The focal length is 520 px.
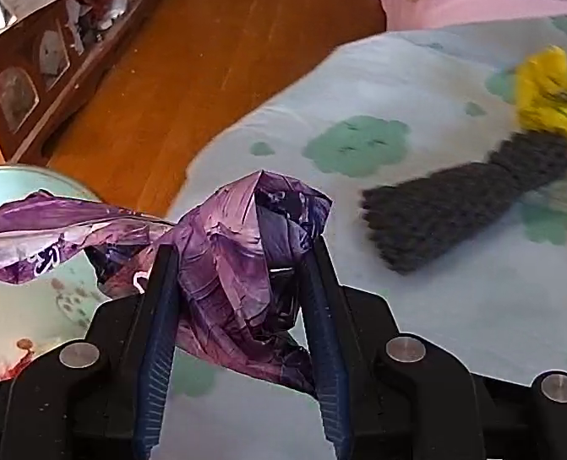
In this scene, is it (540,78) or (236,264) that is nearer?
(236,264)

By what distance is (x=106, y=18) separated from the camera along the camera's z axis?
4.933ft

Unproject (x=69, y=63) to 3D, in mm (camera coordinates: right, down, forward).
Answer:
(-585, -442, 1291)

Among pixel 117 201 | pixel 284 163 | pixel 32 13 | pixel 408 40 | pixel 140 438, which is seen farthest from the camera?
pixel 117 201

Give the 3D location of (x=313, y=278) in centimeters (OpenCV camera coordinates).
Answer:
(0.6, 1.0, 10.1)

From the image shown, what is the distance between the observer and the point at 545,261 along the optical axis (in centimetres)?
24.8

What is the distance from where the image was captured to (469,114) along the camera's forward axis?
32.3 centimetres

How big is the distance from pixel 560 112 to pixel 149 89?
1.357 meters

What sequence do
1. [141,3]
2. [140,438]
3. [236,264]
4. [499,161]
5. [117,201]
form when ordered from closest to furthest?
[140,438], [236,264], [499,161], [117,201], [141,3]

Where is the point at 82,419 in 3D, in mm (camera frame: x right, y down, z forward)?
(-28, 29, 69)

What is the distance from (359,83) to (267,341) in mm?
270

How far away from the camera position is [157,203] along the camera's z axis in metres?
1.145

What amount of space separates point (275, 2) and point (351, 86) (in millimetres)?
1693

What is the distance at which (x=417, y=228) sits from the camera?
232mm

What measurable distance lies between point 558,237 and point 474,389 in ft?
0.723

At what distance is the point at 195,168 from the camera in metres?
0.307

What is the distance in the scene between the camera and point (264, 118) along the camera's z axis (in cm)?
32.6

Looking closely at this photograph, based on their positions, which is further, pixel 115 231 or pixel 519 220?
pixel 519 220

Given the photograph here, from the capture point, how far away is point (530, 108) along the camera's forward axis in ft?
0.900

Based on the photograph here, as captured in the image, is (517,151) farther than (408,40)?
No

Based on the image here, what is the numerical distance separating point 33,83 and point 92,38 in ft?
1.158

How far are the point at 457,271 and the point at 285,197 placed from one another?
0.527ft

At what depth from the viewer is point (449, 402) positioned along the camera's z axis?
2.76 inches
